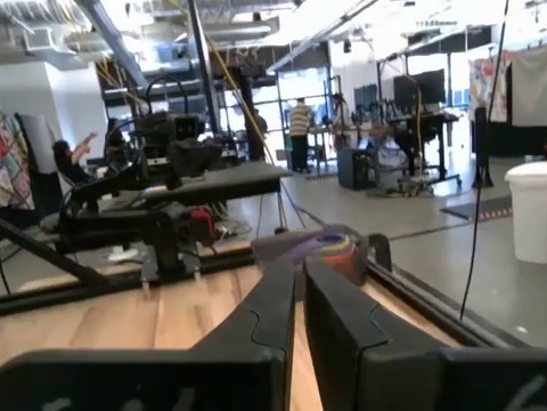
[request] Tell me the distance between the camera and point (429, 193). Give it in feet. Leave out the unit.
[reply] 15.6
[request] Say the depth of point (531, 305). Give it in feet. Leave out the unit.
[reply] 6.7
[request] checking depth order, point (533, 95) or point (190, 338) nearer the camera?
[reply] point (190, 338)
[request] Need depth of point (109, 19) from the camera. Give it in feet. Leave out the unit.
[reply] 14.1
[request] How much distance separates the camera from point (389, 42) (feet)? Leave out the unit.
[reply] 18.9
[request] Measure the straight-line distance from point (109, 19) to point (533, 95). Give it in feet. Leave out the unit.
[reply] 19.5
[request] what depth is point (34, 212) at
Give it in feet. Leave out the unit.
[reply] 17.2
